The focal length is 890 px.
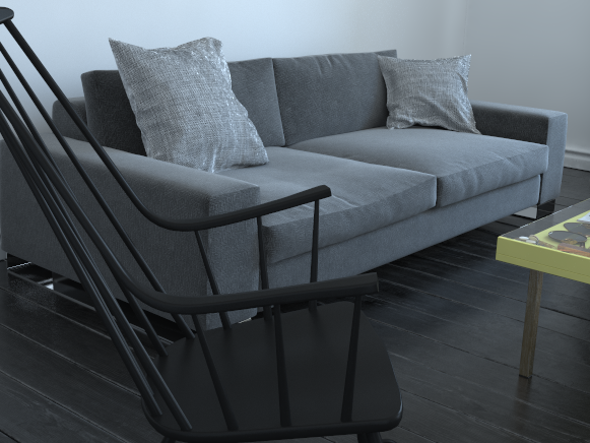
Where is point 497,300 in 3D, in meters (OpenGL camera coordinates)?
(0.69, -0.27, -3.13)

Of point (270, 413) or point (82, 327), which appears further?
point (82, 327)

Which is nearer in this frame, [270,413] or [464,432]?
[270,413]

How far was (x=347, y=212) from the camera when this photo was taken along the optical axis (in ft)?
9.51

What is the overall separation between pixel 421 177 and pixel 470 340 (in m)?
0.72

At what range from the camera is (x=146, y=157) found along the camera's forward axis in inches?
111

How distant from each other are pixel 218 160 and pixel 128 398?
1014 mm

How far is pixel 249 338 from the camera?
183 cm

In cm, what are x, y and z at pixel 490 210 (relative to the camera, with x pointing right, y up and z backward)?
(81, 5, -375)

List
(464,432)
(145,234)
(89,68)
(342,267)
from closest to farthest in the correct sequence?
(464,432)
(145,234)
(342,267)
(89,68)

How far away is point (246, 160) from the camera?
10.3 ft

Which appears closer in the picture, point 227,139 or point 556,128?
point 227,139

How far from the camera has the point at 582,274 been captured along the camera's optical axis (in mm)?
2322

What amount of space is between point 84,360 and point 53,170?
1.26m

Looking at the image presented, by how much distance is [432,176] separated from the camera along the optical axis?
3.28 meters

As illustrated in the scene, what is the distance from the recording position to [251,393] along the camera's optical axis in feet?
5.27

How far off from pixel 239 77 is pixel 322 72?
530mm

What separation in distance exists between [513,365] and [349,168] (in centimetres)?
98

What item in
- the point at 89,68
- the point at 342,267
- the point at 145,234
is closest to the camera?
the point at 145,234

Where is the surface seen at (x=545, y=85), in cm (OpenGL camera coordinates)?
(149, 81, -534)

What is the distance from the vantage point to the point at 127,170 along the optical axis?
2.65 m

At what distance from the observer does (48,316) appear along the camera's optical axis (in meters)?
2.79

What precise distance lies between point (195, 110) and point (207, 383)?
4.83 feet
